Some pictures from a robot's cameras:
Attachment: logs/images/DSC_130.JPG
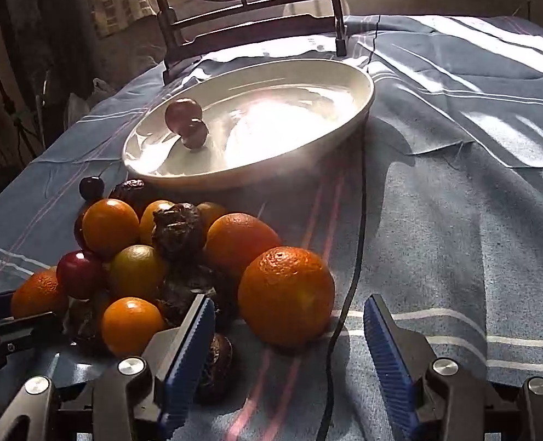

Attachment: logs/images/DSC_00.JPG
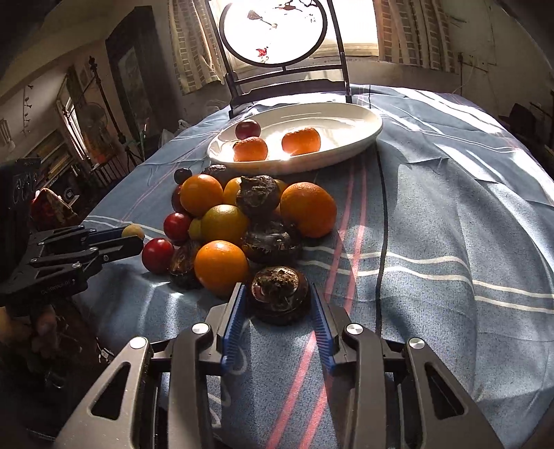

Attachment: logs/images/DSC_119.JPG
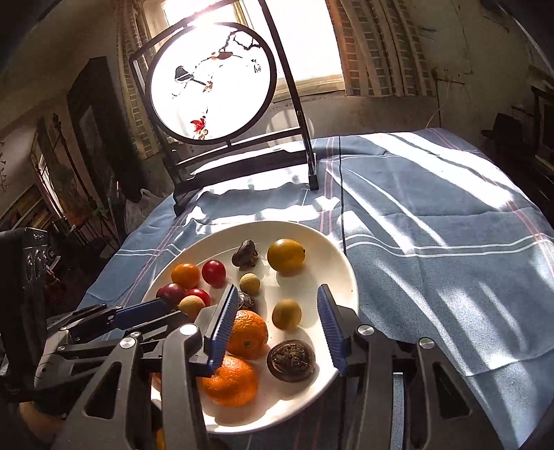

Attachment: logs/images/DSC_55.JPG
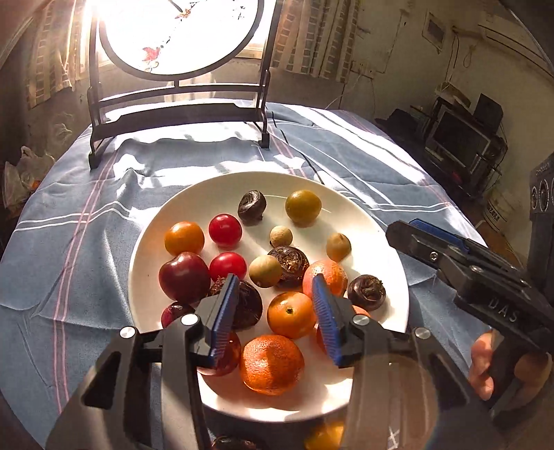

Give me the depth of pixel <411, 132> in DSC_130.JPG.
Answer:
26.6 cm
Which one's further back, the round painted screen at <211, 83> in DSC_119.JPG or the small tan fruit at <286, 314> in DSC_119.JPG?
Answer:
the round painted screen
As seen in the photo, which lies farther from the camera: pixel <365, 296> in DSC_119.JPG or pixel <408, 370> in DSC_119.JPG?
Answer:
pixel <365, 296> in DSC_119.JPG
